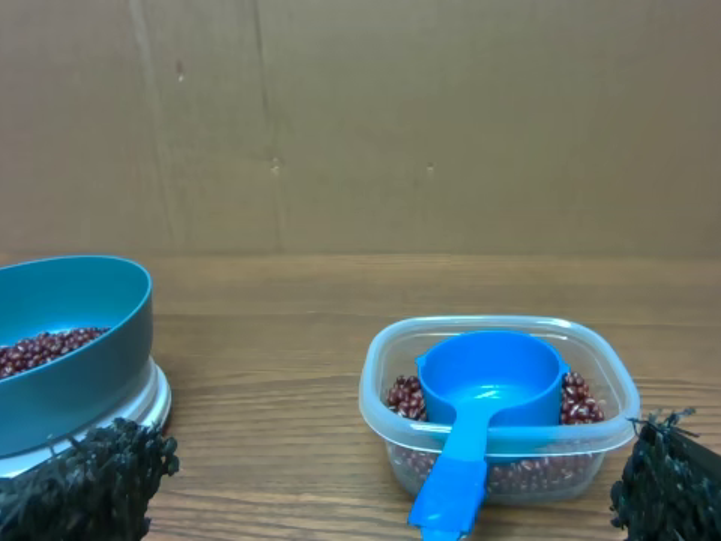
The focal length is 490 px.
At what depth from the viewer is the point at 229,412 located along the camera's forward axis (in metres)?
0.380

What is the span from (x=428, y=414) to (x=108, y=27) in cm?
55.9

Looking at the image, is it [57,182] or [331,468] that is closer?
[331,468]

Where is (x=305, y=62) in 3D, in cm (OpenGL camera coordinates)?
(-6.1, 23.5, -55.4)

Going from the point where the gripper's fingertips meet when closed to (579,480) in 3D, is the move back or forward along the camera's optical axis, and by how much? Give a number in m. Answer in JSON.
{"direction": "forward", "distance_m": 0.175}

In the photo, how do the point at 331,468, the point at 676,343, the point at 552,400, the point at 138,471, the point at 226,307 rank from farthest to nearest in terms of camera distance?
the point at 226,307
the point at 676,343
the point at 331,468
the point at 552,400
the point at 138,471

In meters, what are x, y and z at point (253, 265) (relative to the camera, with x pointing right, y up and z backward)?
(-0.133, 0.007, -0.627)

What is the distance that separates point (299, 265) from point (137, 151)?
246 millimetres

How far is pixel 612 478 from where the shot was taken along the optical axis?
29.6cm

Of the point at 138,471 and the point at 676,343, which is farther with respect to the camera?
the point at 676,343

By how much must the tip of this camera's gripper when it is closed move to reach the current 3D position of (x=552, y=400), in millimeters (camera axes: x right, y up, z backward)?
(99, -38, -167)

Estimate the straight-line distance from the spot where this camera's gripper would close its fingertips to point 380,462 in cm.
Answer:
24.9

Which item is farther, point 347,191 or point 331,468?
point 347,191

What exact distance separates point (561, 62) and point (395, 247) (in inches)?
11.38

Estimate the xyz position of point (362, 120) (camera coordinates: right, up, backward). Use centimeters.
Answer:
(0.4, 17.6, -57.3)

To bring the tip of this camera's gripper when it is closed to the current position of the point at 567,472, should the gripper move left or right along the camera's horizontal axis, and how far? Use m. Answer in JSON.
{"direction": "right", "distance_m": 0.108}

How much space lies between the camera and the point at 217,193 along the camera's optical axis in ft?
2.082

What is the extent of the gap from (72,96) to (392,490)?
23.06 inches

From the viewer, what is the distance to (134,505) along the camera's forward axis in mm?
89

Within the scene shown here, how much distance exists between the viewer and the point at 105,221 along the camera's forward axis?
672mm

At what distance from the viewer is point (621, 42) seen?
49.8 cm

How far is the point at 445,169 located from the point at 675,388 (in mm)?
340

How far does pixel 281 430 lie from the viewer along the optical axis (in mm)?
359

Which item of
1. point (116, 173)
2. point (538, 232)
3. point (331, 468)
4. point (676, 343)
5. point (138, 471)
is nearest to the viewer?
point (138, 471)

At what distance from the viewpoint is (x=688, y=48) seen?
49.0 centimetres

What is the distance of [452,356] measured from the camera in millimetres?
326

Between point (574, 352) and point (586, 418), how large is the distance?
0.163ft
